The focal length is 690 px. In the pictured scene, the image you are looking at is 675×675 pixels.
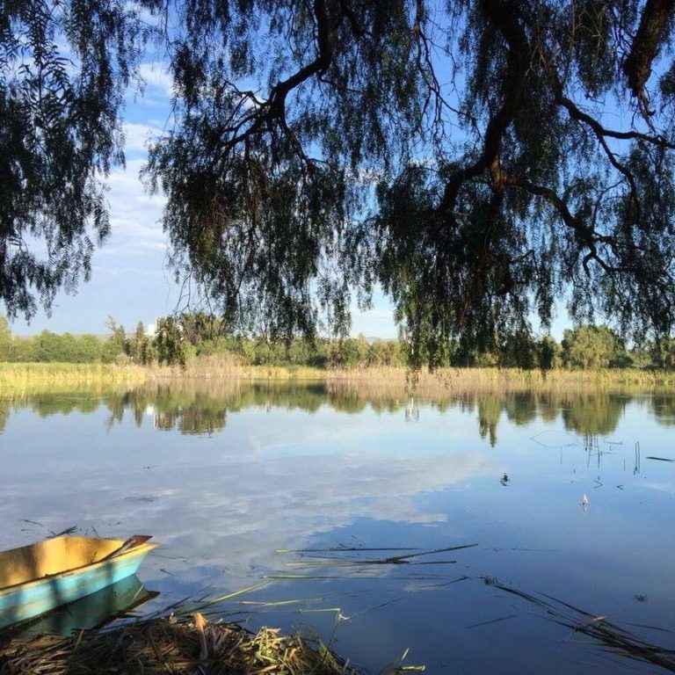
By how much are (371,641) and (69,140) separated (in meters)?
3.05

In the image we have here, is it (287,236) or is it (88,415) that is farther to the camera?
(88,415)

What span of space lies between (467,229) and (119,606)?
3.33 meters

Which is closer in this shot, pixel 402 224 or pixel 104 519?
pixel 402 224

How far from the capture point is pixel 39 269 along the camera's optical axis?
291cm

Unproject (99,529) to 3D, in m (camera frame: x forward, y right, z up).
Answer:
(6.30, -2.19, -1.77)

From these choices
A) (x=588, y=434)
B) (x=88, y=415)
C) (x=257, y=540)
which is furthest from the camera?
(x=88, y=415)

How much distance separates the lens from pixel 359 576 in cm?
499

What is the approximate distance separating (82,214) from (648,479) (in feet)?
27.3

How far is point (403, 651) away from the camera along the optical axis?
12.3 ft

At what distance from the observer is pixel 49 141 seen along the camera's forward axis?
7.59ft

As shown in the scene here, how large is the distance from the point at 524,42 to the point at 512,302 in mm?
1118

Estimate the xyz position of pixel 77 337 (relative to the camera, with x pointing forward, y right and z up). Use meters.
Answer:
(38.56, -14.61, -0.02)

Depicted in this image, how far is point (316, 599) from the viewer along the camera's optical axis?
14.8 feet

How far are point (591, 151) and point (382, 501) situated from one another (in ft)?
16.8

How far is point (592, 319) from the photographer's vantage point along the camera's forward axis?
3230 mm

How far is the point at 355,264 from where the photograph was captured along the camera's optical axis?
121 inches

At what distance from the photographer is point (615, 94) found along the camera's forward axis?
2.81 meters

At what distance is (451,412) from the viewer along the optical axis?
57.7ft

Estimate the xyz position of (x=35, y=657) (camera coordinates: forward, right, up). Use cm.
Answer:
(232, -102, -108)

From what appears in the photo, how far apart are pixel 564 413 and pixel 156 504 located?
12626 mm

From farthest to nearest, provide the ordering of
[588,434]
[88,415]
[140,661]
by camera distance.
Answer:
[88,415] → [588,434] → [140,661]
